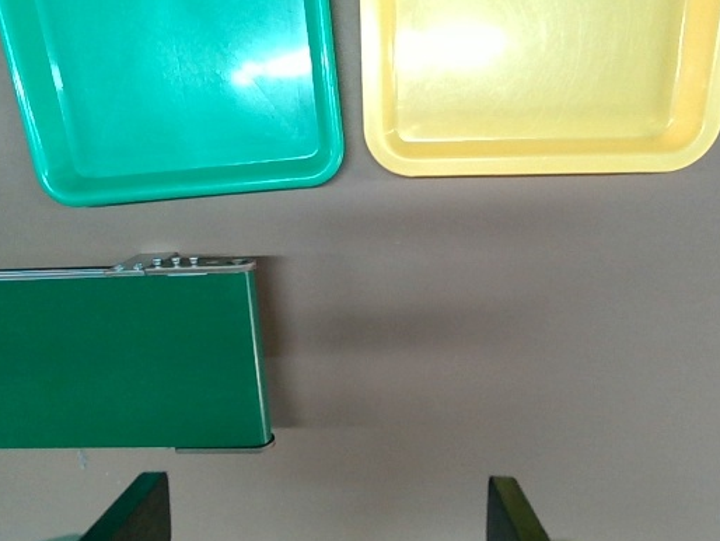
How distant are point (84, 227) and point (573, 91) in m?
0.425

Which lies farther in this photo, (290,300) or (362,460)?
(362,460)

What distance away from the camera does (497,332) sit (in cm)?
47.8

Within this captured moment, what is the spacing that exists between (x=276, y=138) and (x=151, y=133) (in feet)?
0.344

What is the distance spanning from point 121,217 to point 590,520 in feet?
1.736

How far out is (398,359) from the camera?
0.491 meters

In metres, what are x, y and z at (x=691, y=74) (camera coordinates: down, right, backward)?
(-0.147, 0.250, -0.407)

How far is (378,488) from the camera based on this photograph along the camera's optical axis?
1.734ft

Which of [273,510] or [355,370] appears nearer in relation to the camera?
[355,370]

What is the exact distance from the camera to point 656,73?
41.5cm

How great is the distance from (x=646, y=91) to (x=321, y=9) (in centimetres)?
25.6

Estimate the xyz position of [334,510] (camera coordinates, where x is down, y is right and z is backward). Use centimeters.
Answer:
(24.4, -2.6, -53.9)

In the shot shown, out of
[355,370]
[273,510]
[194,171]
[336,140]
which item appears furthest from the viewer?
[273,510]

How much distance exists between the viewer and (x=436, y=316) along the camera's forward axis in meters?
0.478

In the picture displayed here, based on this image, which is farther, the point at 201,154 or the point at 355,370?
the point at 355,370

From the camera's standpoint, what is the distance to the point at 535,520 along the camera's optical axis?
0.395ft

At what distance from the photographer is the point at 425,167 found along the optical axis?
1.389ft

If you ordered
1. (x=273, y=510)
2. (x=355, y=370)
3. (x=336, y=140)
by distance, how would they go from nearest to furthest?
(x=336, y=140), (x=355, y=370), (x=273, y=510)

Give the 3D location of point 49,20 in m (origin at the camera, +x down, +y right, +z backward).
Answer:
(-0.198, -0.246, -0.438)

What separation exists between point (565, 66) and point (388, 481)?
1.318 ft

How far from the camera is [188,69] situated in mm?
440

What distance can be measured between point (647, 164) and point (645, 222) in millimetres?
54

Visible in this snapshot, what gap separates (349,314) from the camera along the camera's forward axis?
0.483m
